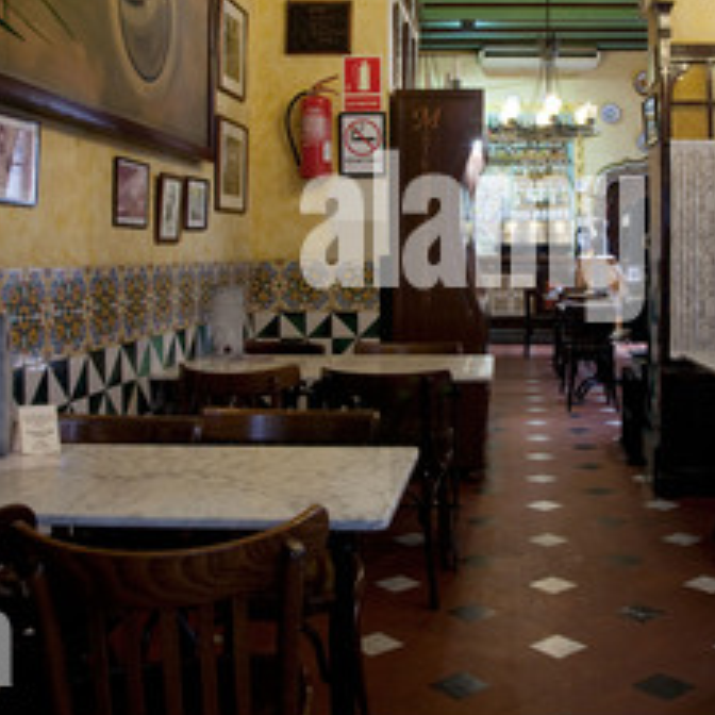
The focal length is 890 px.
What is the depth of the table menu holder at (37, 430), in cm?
240.4
